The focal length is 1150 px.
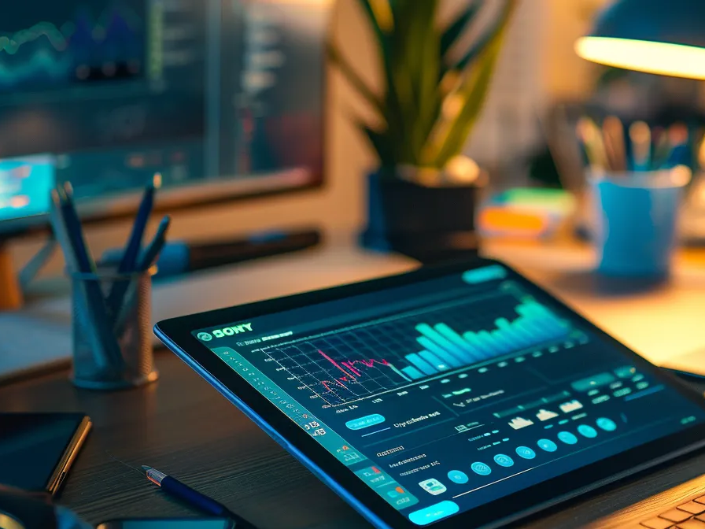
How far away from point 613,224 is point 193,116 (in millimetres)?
504

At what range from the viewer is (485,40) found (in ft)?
4.75

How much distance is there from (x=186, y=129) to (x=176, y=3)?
130 millimetres

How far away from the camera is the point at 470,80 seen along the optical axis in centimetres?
150

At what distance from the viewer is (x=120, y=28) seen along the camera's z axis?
3.71 feet

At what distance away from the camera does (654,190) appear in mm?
1345

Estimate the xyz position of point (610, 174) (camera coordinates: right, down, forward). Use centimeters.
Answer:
(32, -11, 141)

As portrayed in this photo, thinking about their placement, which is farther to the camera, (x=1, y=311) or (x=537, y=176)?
(x=537, y=176)

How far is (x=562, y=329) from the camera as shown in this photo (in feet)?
2.89

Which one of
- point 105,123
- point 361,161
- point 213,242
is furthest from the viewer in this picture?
point 361,161

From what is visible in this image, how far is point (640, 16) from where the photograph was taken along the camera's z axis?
1153 millimetres

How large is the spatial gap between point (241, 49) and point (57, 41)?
24 cm

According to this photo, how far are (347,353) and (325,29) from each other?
69 cm

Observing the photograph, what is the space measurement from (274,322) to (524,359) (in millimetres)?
186

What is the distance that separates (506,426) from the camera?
0.74 m

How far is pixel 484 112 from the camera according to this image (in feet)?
7.10

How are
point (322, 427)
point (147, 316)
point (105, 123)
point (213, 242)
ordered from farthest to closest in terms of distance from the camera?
point (213, 242) → point (105, 123) → point (147, 316) → point (322, 427)

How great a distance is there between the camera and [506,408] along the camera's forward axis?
2.51ft

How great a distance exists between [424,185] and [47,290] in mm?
458

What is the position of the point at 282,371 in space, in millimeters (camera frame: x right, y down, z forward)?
(-44, 68, 741)

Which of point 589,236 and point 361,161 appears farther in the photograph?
point 361,161

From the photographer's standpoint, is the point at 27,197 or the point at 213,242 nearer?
the point at 27,197

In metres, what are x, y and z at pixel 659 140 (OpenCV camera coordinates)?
(0.39, -0.16, 1.43)
